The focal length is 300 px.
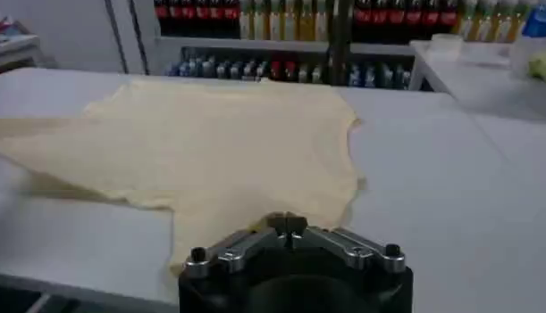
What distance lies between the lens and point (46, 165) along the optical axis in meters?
0.459

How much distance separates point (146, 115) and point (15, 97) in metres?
0.352

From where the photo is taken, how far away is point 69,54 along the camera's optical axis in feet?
7.875

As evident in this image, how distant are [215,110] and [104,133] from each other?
213mm

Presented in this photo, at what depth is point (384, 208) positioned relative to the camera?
0.376 metres

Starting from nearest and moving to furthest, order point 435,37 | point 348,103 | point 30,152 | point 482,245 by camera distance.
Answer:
point 482,245 < point 30,152 < point 348,103 < point 435,37

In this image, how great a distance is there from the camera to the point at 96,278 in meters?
0.295

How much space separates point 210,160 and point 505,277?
1.302ft

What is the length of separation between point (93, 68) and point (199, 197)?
2.557 metres

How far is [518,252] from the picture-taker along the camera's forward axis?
0.314 meters

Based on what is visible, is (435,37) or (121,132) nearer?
(121,132)

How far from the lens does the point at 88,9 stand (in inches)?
85.70

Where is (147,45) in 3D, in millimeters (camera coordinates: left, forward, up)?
(634, 1509, 565)

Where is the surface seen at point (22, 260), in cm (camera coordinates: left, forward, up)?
(26.6, 31.5, -11.1)

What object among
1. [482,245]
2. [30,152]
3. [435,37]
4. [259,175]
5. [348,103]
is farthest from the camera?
[435,37]

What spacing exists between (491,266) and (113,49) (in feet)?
8.699

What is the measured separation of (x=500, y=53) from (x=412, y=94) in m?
0.596

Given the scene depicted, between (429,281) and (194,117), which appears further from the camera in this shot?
(194,117)

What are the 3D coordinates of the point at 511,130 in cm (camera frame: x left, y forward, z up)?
(-45.4, 54.9, 4.9)

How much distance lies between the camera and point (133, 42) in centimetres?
222.8

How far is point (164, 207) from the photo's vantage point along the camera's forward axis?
1.252 ft

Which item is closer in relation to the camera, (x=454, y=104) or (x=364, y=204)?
(x=364, y=204)

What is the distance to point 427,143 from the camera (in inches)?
20.15
